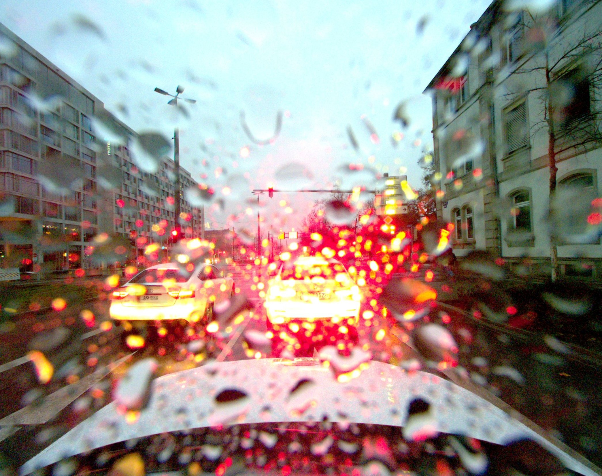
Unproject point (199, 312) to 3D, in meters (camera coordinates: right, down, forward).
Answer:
(-2.01, 1.44, 5.34)

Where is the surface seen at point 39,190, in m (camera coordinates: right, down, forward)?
(-41.84, -7.43, 43.40)

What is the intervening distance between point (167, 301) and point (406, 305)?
6.41 m

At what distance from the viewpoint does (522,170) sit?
12241mm

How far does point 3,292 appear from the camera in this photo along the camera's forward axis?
44.6ft

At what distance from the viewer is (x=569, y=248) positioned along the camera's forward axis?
1023cm

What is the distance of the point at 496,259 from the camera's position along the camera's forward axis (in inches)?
531

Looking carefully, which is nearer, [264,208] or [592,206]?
[592,206]

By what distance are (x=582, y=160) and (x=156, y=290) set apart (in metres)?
13.3

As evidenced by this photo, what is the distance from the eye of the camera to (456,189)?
1668cm

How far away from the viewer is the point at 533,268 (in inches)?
458

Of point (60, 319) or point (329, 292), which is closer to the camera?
point (329, 292)

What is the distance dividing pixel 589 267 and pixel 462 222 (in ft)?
22.7

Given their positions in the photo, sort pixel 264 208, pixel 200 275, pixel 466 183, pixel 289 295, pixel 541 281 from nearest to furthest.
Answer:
pixel 289 295 → pixel 200 275 → pixel 541 281 → pixel 466 183 → pixel 264 208

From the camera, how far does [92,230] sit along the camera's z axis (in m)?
57.2

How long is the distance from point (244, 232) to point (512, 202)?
40.9 meters

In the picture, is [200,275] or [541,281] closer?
[200,275]

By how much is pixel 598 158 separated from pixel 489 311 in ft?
22.5

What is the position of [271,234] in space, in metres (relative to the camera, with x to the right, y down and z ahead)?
(-7.61, -0.84, 69.45)

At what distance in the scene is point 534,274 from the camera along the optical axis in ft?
38.1

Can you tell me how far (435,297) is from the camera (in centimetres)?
876

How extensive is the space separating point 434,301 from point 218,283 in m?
6.17

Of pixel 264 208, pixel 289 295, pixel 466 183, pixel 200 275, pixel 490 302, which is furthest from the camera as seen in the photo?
pixel 264 208
